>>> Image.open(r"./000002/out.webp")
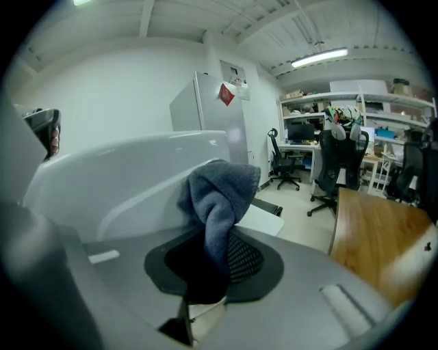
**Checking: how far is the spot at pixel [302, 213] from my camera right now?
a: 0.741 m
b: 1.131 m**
b

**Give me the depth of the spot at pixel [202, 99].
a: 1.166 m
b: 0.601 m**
b

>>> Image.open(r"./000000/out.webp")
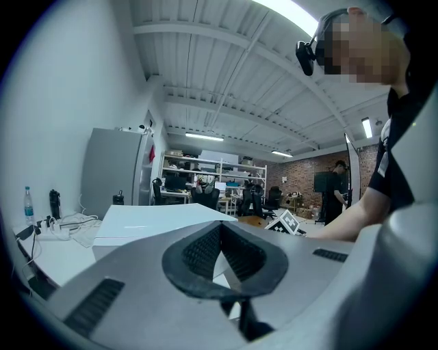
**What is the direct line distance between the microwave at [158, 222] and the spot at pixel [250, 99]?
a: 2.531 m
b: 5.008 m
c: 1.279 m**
a

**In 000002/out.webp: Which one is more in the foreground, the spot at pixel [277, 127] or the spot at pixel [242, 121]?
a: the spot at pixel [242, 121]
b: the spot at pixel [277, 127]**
a

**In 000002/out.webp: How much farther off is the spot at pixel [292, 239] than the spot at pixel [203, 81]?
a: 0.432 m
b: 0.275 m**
b

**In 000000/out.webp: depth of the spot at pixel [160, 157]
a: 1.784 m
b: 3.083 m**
b

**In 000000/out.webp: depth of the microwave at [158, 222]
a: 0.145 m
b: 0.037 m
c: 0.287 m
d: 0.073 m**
c

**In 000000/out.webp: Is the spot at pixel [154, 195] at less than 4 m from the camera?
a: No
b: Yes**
b

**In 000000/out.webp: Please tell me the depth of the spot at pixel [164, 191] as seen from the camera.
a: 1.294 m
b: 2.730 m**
b

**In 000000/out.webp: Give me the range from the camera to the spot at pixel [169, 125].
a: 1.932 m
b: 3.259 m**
b

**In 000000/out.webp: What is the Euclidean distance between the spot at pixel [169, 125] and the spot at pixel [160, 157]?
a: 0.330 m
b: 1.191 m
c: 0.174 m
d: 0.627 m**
b

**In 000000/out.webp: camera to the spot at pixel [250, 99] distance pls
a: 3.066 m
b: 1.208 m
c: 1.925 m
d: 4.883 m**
c

